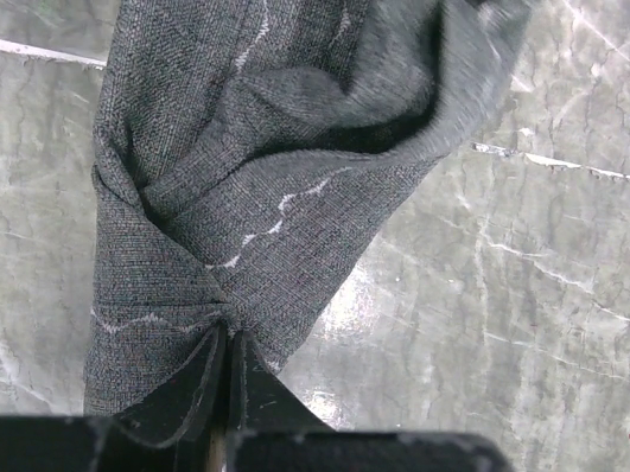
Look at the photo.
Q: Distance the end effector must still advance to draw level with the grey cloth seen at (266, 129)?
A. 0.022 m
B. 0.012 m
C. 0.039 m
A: C.
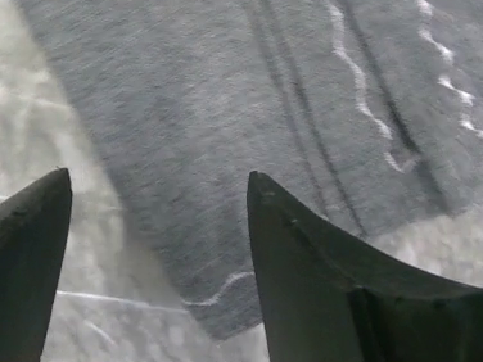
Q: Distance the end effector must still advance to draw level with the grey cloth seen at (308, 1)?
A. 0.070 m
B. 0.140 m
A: A.
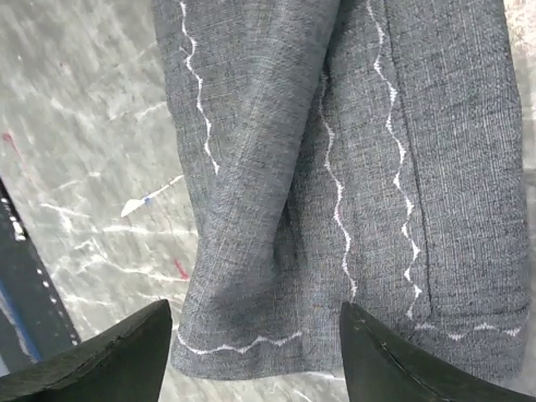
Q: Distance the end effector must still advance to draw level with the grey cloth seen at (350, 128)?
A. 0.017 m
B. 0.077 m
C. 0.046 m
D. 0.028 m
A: B.
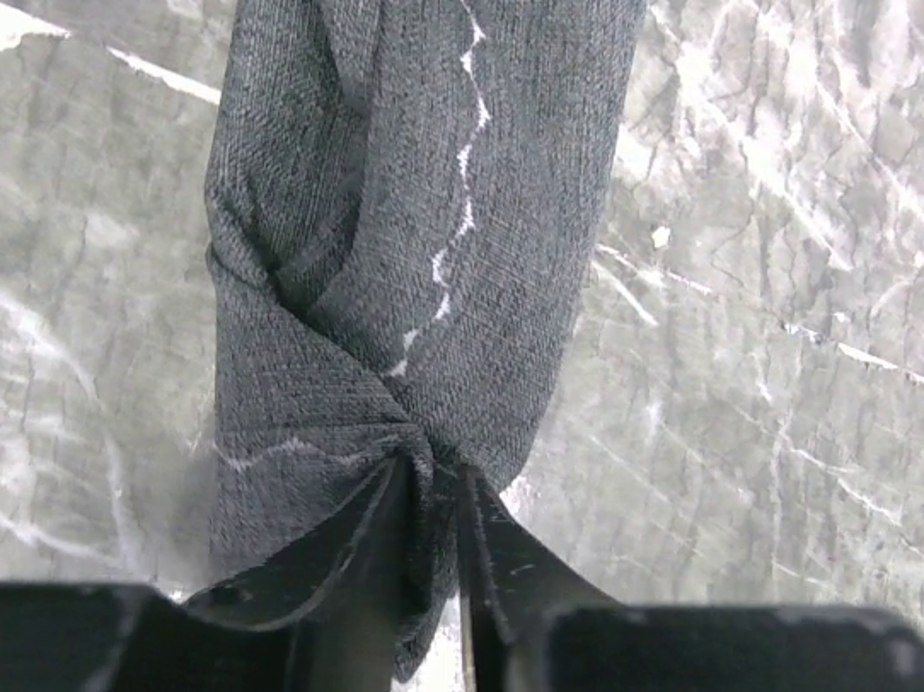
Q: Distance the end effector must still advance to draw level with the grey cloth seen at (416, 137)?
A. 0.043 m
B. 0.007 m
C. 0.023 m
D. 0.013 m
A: A.
